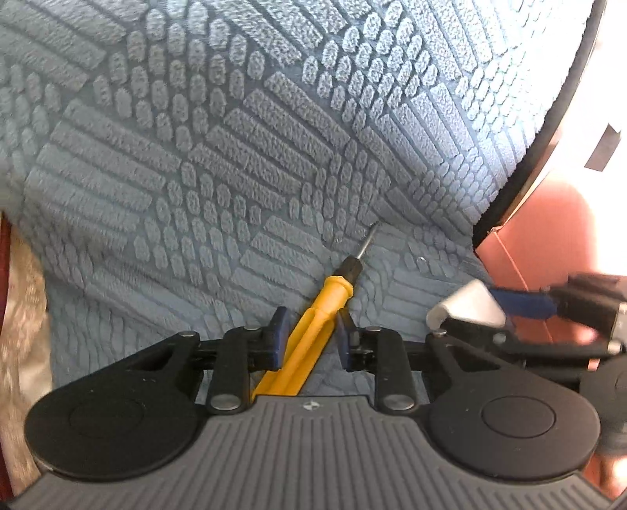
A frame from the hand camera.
What's the depth of the surface at (410, 235) in this frame, in centimetres?
Answer: About 20.7 cm
Find the distance between the surface at (559, 333) and the camera. I need it in centimetres.
Answer: About 14.9 cm
Estimate the distance that separates the surface at (559, 333) and the surface at (201, 428). I need it in centimetres.
Answer: About 22.5 cm
Is the camera more than 9.6 cm away from the surface at (436, 182)? Write 1 for yes and 0 for no.
Answer: 1
Let me check the distance from the surface at (200, 317) to the surface at (211, 132). I need it in centimetres.
Answer: About 9.5 cm
Nearer to camera: the surface at (201, 428), or the surface at (211, 132)?
Answer: The surface at (201, 428)
Give me the depth of the surface at (200, 317). I need it in centimetres.
Answer: About 14.7 cm
Camera-to-surface at (189, 325) range, in centimetres?
Answer: About 14.3 cm
